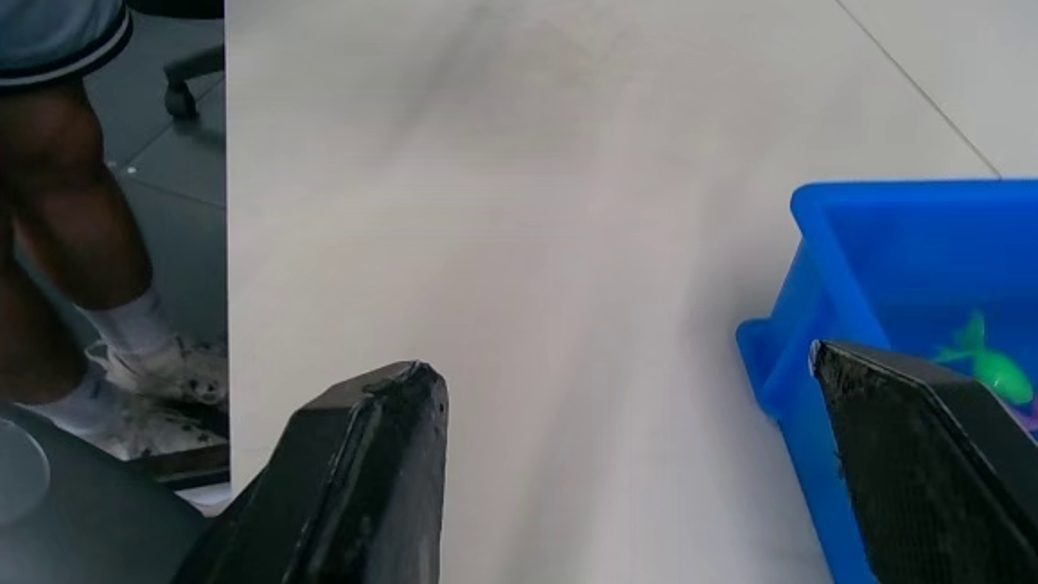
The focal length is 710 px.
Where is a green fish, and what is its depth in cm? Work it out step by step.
Location: (967, 336)
Edges: (956, 335), (1032, 398)
Size in pixels = √((1032 − 956)² + (398 − 335)²) = 99 px
Actual size ≈ 3.7 cm
Depth = focal length × actual size ÷ size in pixels = 710 × 3.7 ÷ 99 = 26.5 cm
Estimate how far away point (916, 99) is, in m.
0.416
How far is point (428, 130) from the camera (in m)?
0.355
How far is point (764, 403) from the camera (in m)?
0.261
